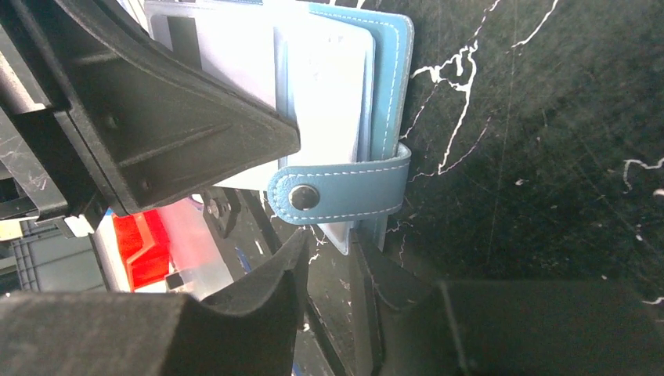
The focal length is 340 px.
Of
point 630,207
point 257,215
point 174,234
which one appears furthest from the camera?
point 174,234

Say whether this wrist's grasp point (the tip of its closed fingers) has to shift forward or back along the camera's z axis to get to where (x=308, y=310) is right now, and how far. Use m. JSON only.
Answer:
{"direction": "forward", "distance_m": 0.101}

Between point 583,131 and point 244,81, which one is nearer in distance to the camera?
point 583,131

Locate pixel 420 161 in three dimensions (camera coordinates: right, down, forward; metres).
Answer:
(0.031, -0.011, 0.121)

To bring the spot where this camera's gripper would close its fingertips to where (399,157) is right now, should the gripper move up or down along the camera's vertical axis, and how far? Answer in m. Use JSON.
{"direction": "up", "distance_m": 0.029}

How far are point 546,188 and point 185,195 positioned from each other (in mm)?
141

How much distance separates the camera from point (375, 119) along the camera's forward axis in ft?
0.41

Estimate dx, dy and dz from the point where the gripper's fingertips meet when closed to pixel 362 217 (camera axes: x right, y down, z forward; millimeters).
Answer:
(18, -9, -31)

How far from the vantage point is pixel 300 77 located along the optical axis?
0.485ft

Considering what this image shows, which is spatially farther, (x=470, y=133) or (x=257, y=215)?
(x=257, y=215)

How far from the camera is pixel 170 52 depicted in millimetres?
149

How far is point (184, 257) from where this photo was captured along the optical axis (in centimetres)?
59.5

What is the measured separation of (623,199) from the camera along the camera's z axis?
0.253 feet

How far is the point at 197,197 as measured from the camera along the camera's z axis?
396 mm

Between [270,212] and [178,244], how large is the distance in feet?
1.39

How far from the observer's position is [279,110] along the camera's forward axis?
6.43 inches

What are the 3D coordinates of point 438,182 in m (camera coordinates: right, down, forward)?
(0.037, -0.003, 0.117)

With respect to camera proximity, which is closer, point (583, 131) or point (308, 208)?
point (583, 131)

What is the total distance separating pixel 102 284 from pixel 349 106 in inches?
89.69

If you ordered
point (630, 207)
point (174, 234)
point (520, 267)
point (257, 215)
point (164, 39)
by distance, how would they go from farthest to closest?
point (174, 234)
point (257, 215)
point (164, 39)
point (520, 267)
point (630, 207)

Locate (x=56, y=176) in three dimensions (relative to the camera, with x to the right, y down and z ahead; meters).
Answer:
(-0.098, -0.005, 0.120)

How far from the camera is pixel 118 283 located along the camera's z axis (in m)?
1.93

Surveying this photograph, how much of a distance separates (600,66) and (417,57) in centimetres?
5.0

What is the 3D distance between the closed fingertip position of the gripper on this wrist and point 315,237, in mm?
50

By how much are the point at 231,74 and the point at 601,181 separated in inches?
5.66

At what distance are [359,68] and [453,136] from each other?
40mm

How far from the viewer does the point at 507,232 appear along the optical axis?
102mm
